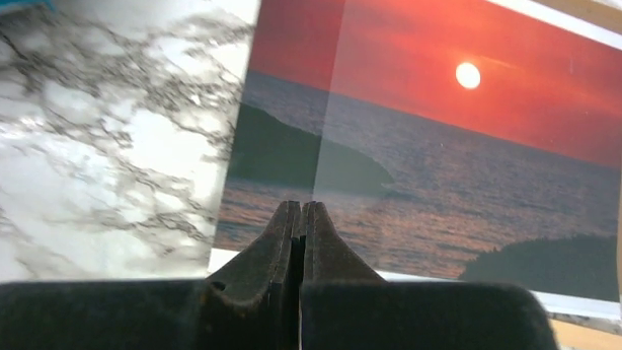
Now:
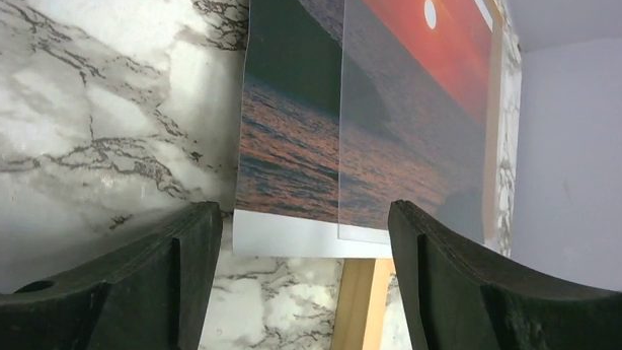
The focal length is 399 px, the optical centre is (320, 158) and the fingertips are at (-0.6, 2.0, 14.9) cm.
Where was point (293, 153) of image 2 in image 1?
[263, 216]
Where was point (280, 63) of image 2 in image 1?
[260, 162]
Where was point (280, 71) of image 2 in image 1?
[260, 167]
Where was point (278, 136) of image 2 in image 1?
[250, 207]
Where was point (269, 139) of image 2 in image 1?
[243, 209]
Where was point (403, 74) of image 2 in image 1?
[419, 140]
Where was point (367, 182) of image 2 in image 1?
[349, 232]
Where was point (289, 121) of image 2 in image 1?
[262, 197]
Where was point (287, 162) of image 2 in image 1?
[256, 222]
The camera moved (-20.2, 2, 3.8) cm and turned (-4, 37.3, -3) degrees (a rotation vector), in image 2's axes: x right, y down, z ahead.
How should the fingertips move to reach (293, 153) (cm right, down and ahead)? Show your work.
In image 1: (263, 216)
Lens distortion: small
With the camera's turn undone = (263, 216) rotated by (4, -37.3, 3) degrees = (-87, 191)
Disparity in x = -87 − 293 = -380 px
Pixels from centre = -87 − 320 = -407 px
Depth = (focal length × move right − pixels from centre × move ahead) ÷ disparity = (399 × (-20.2) − (-407) × 3.8) ÷ (-380) = (-8059.8 − (-1546.6)) ÷ (-380) = -6513.2 ÷ (-380) = 17.1 cm
Right of the camera = (x − centre x) × depth ÷ focal length = (293 − 320) × 17.1 ÷ 399 = -1.2 cm
Down from the camera = (y − centre y) × depth ÷ focal length = (153 − 158) × 17.1 ÷ 399 = -0.2 cm
From the fingertips = (right, down, depth) − fingertips = (-1.2, -0.2, 17.1) − (-0.6, 2.0, 14.9) = (-0.6, -2.2, 2.2) cm
Is that point where the fingertips would close? no
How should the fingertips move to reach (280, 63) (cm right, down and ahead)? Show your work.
In image 1: (260, 162)
Lens distortion: small
With the camera's turn undone = (260, 162) rotated by (4, -37.3, 3) degrees = (-91, 115)
Disparity in x = -91 − 280 = -371 px
Pixels from centre = -91 − 320 = -411 px
Depth = (focal length × move right − pixels from centre × move ahead) ÷ disparity = (399 × (-20.2) − (-411) × 3.8) ÷ (-371) = (-8059.8 − (-1561.8)) ÷ (-371) = -6498 ÷ (-371) = 17.5 cm
Right of the camera = (x − centre x) × depth ÷ focal length = (280 − 320) × 17.5 ÷ 399 = -1.8 cm
Down from the camera = (y − centre y) × depth ÷ focal length = (63 − 158) × 17.5 ÷ 399 = -4.2 cm
From the fingertips = (right, down, depth) − fingertips = (-1.8, -4.2, 17.5) − (-0.6, 2.0, 14.9) = (-1.2, -6.2, 2.6) cm
Is that point where the fingertips would close? no
